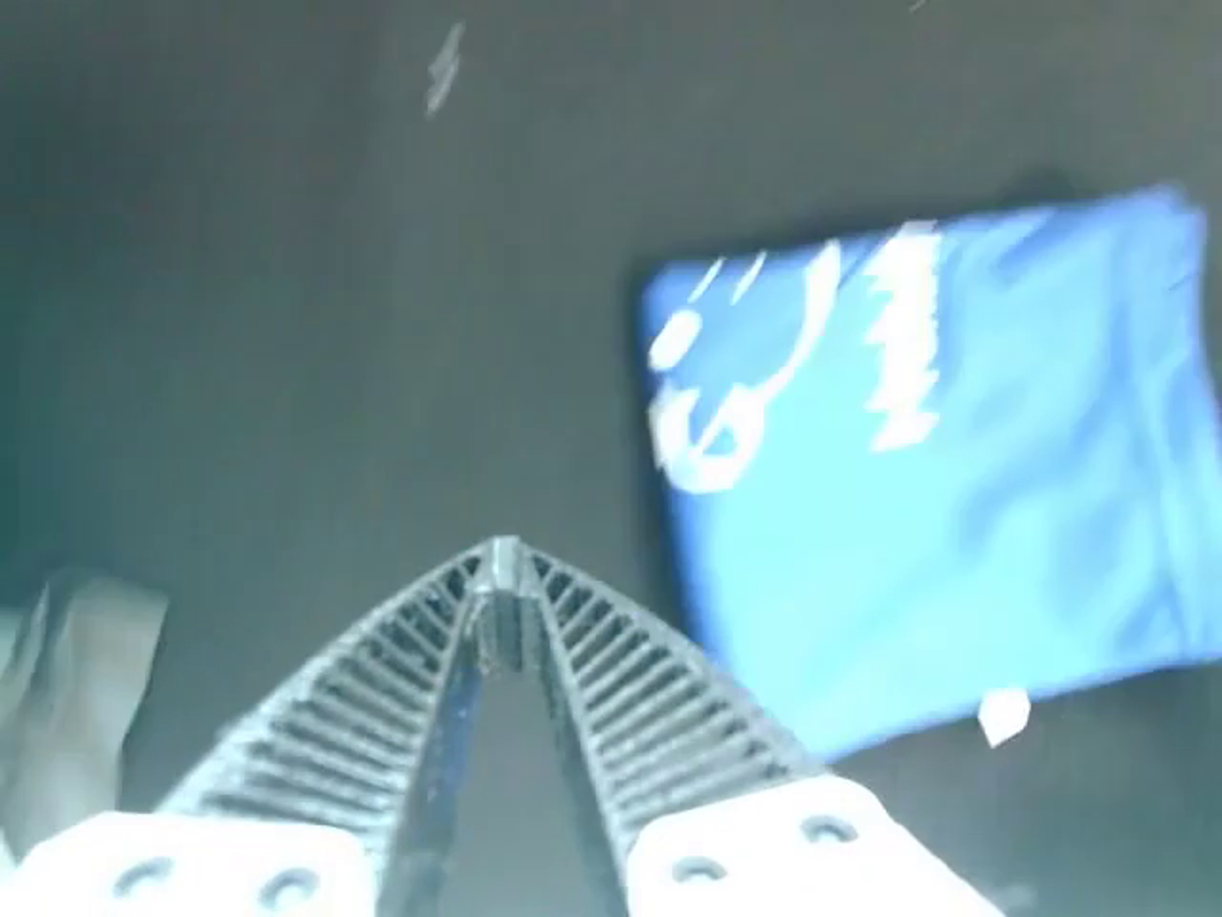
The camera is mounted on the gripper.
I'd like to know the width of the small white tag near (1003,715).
1.7 cm
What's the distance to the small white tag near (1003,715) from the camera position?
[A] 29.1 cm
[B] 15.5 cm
A
